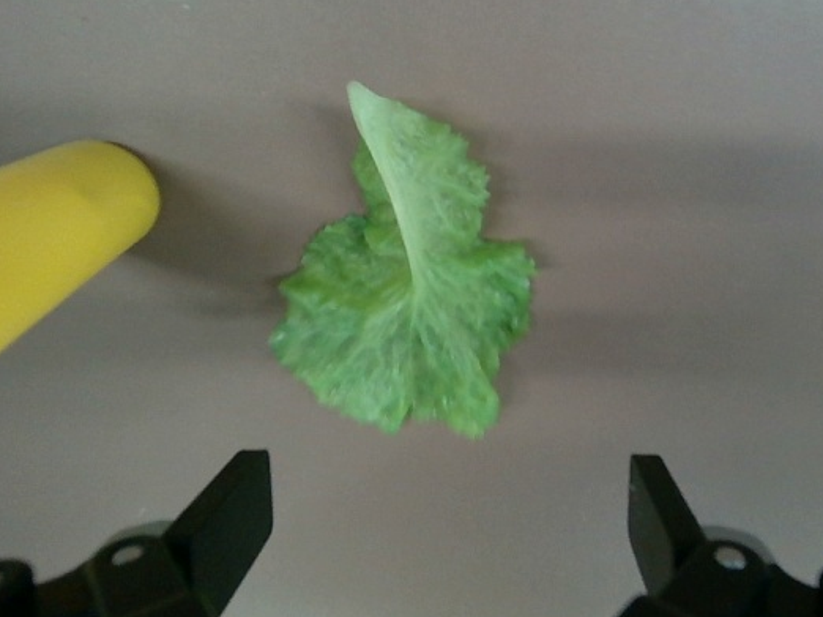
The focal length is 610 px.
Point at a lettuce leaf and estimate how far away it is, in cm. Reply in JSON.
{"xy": [409, 305], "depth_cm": 26.7}
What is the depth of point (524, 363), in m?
0.31
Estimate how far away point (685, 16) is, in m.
0.26
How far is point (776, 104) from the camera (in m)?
0.28
